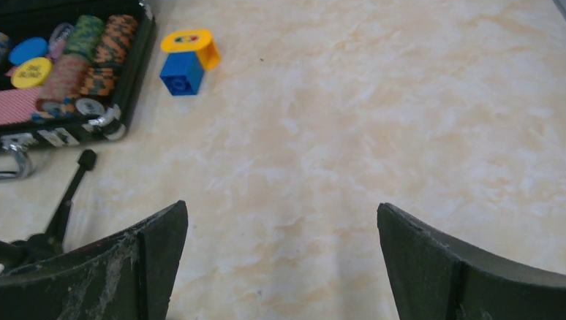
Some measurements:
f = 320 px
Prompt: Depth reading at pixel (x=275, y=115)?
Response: 13.0 in.

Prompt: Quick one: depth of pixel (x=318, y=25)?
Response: 15.7 in.

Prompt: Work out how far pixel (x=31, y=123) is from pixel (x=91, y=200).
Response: 4.1 in.

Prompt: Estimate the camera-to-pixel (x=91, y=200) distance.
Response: 12.2 in.

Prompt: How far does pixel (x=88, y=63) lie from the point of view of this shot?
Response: 14.9 in.

